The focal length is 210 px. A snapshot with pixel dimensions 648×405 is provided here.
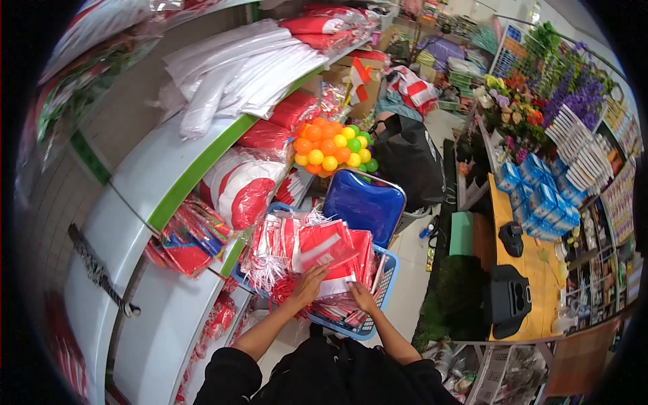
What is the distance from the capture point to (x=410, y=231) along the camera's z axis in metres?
1.592

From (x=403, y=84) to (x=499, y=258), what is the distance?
1.948m

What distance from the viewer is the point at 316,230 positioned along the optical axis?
840 millimetres

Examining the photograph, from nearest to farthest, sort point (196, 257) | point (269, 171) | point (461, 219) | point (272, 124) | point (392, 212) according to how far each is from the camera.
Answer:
point (196, 257)
point (269, 171)
point (272, 124)
point (392, 212)
point (461, 219)

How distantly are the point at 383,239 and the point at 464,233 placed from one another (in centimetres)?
86.8

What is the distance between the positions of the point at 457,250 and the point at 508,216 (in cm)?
48.1

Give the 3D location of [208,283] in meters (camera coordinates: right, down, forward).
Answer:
(-0.396, 0.255, 0.546)

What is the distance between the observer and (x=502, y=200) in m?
0.980

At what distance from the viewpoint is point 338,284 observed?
70.2 centimetres

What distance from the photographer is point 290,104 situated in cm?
78.3

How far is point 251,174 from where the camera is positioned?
63.7 centimetres

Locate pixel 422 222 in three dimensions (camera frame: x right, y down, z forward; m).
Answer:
(0.728, 0.153, 1.570)

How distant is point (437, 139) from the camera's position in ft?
7.677

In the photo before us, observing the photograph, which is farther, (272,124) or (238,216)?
(272,124)

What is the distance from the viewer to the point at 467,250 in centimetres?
124.5

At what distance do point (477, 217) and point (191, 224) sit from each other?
1.766 m

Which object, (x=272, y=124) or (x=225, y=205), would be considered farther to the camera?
(x=272, y=124)

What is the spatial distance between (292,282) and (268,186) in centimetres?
33.2

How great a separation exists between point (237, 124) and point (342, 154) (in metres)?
0.417

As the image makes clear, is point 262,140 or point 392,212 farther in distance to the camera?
point 392,212

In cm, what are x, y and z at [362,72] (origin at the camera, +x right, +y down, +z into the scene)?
(17.7, -78.6, 105.5)

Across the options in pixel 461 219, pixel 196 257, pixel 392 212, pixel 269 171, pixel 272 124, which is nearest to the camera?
pixel 196 257

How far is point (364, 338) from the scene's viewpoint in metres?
0.666
